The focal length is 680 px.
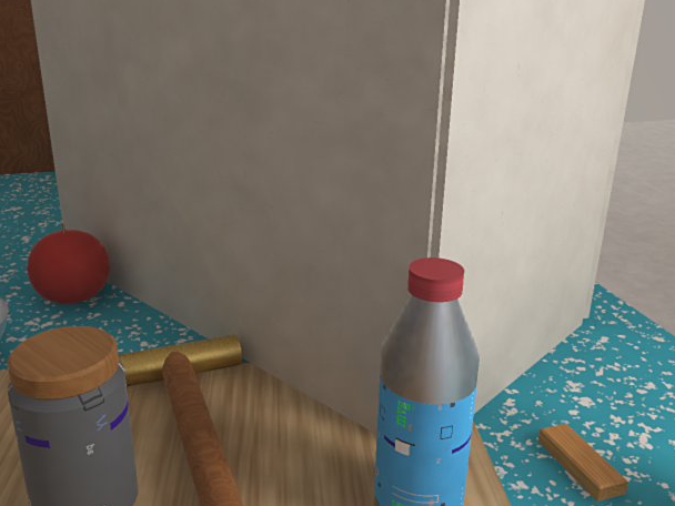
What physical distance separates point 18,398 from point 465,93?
309 mm

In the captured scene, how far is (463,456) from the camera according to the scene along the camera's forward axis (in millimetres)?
401

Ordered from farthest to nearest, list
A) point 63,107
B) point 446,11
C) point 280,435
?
point 63,107
point 280,435
point 446,11

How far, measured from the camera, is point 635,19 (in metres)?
0.569

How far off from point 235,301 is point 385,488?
0.232 metres

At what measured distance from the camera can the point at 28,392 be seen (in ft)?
1.212

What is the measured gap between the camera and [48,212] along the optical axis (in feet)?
3.092

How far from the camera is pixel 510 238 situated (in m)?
0.498

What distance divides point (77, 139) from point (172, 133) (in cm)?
17.5

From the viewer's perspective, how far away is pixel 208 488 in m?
0.420

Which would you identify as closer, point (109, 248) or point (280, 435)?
point (280, 435)

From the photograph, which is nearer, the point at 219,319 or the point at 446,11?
the point at 446,11

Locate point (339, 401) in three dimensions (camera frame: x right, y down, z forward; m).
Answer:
(0.001, 0.115, 0.529)

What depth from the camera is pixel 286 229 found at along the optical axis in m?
0.513

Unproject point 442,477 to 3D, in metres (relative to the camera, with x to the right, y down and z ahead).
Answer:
(0.060, 0.129, 0.396)

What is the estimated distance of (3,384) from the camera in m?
0.557

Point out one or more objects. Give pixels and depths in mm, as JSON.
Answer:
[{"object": "block", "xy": [583, 462], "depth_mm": 469}, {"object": "hammer", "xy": [203, 442], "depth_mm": 458}, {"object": "jar", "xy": [73, 429], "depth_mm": 377}]

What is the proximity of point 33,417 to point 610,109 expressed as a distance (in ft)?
1.618
